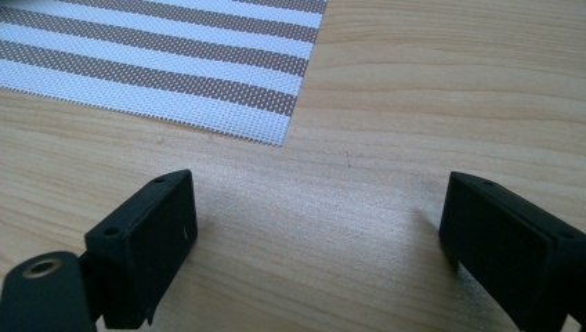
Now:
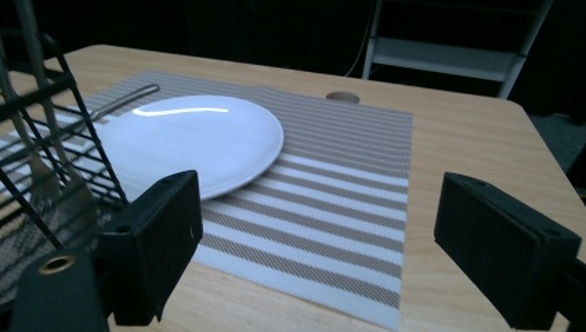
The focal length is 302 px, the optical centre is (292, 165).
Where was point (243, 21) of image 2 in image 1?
out of view
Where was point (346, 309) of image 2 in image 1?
[208, 123]
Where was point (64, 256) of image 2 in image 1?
on the gripper
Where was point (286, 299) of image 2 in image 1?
[115, 118]
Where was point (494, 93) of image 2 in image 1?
out of view
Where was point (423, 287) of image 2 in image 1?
[337, 85]
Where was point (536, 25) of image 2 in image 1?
out of view
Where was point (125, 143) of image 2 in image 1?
out of view
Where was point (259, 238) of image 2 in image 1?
[86, 40]
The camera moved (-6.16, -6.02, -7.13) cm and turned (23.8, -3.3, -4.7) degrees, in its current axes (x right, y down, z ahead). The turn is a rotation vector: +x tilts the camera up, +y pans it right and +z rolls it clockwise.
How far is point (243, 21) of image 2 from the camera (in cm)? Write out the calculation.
Match in image 1: out of view, so can't triangulate
Depth by eye ≈ 145.8 cm
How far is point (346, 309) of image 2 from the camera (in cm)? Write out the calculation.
Match in image 1: (208, 123)
Lens distortion: small
Corrected for the turn = (208, 123) rotated by (-23.8, 3.3, 4.7) degrees = (223, 244)
Disparity in x = 223 - 346 = -123 px
Pixels from centre = 223 - 292 = -69 px
Depth = (focal length × move right - pixels from centre × move ahead) / disparity = (302 × (-6.16) - (-69) × (-7.13)) / (-123) = (-1860.32 - 491.97) / (-123) = -2352.29 / (-123) = 19.1 cm
